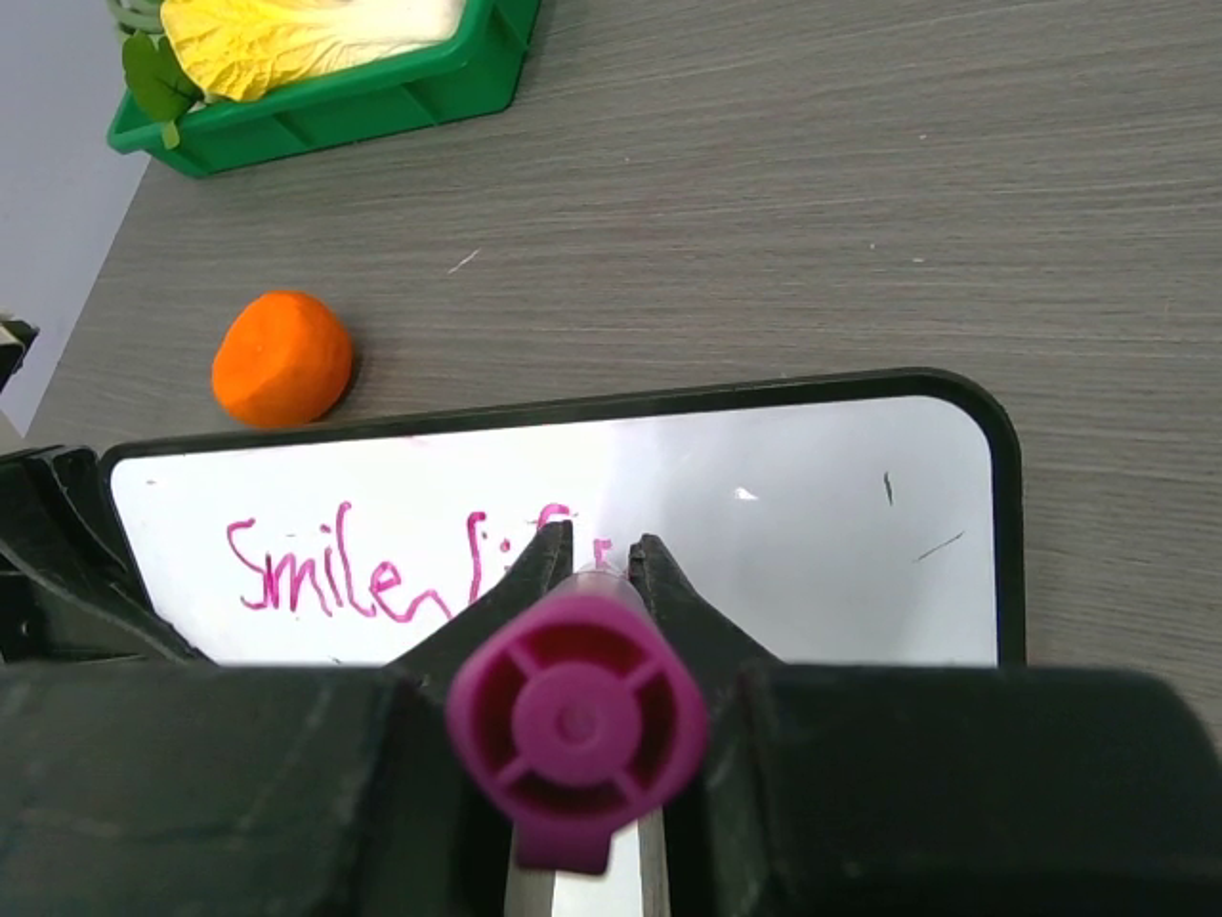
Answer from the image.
- Splitting the image down the middle, would the left piece hold less or more of the orange ball than the right piece?
- more
- Would panning the wrist camera slightly left bring the orange ball nearer the image centre?
- yes
